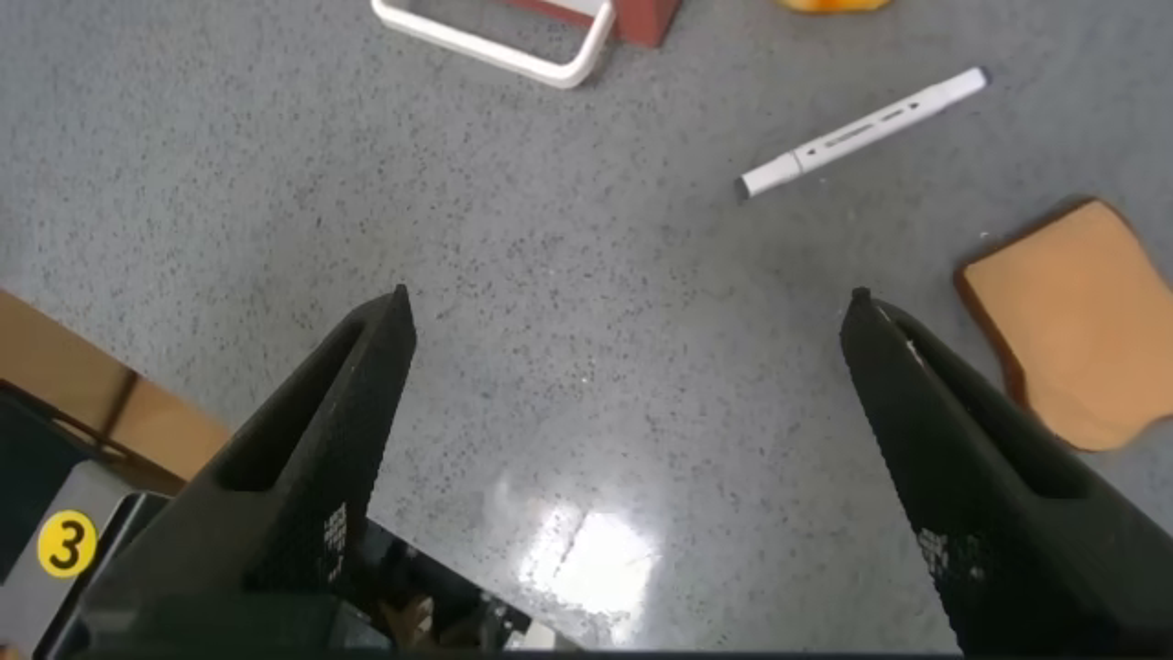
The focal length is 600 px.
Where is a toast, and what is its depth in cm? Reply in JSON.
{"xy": [1084, 321], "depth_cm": 30.5}
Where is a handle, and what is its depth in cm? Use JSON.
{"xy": [488, 50], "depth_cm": 34.9}
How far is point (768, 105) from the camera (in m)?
0.363
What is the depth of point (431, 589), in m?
0.391
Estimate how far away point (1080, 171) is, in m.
0.330
